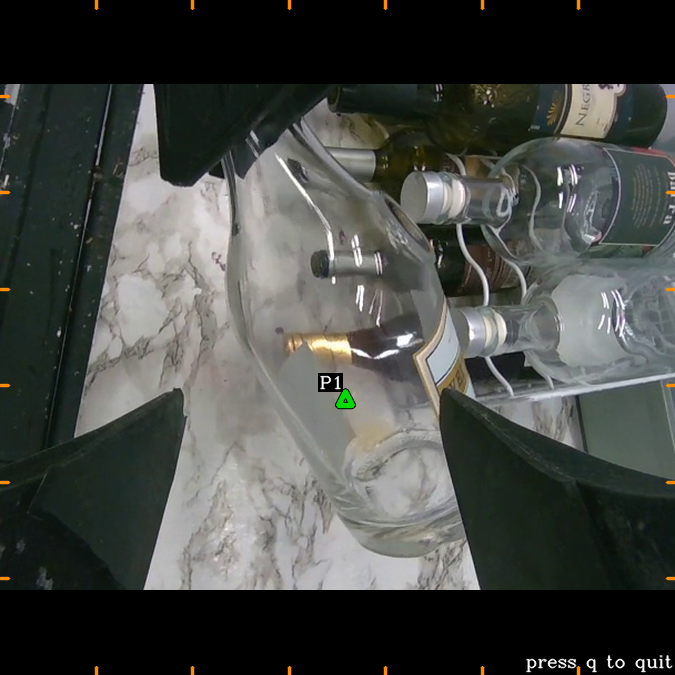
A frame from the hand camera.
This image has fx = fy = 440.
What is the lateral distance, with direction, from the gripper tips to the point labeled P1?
0.013 meters to the right
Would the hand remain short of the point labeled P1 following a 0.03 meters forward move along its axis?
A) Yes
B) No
B)
